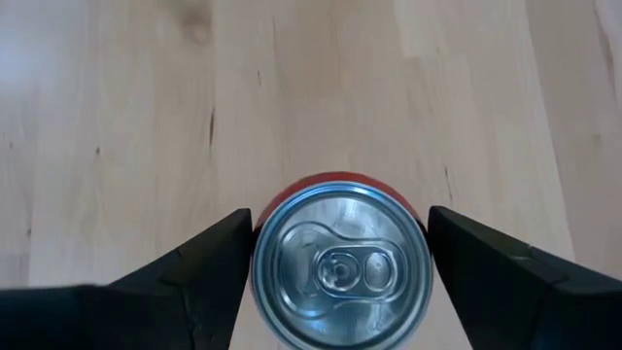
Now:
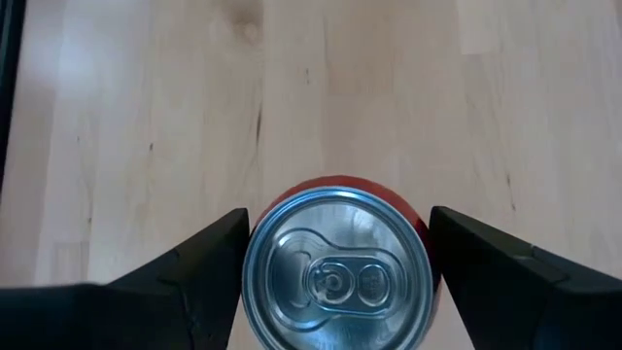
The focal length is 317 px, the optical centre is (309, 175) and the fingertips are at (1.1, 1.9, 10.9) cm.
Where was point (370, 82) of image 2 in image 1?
[319, 84]
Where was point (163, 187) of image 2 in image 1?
[113, 192]
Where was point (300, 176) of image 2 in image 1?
[258, 175]
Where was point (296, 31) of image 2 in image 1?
[245, 34]
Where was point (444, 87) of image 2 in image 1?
[386, 89]
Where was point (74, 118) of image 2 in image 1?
[5, 122]
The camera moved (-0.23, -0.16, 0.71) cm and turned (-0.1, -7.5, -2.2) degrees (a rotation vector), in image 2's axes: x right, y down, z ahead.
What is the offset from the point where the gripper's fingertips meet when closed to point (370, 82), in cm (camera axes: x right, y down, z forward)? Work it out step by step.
Match in image 1: (319, 84)
Lens distortion: small
Corrected for the turn = (319, 84) rotated by (0.1, 7.5, 2.2) degrees = (365, 83)
Disparity in x = 365 - 370 = -5 px, too small to triangulate
Depth ~ 20.1 cm
Right of the camera = (x - centre x) * depth / focal length = (370 - 309) * 20.1 / 317 = 3.9 cm
Down from the camera = (y - centre y) * depth / focal length = (82 - 175) * 20.1 / 317 = -5.9 cm
Offset = (right, down, depth) - fingertips = (3.9, -5.9, 20.1) - (1.1, 1.9, 10.9) = (2.8, -7.8, 9.2) cm
Between the fingers? no
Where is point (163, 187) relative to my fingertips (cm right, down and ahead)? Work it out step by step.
Match in image 1: (113, 192)
Lens distortion: small
Corrected for the turn = (113, 192) rotated by (0.1, 7.5, 2.2) degrees = (166, 184)
Disparity in x = 166 - 163 = 3 px, too small to triangulate
Depth ~ 21.8 cm
Right of the camera = (x - centre x) * depth / focal length = (163 - 309) * 21.8 / 317 = -10.0 cm
Down from the camera = (y - centre y) * depth / focal length = (187 - 175) * 21.8 / 317 = 0.8 cm
Offset = (right, down, depth) - fingertips = (-10.0, 0.8, 21.8) - (1.1, 1.9, 10.9) = (-11.1, -1.1, 10.9) cm
Between the fingers? no
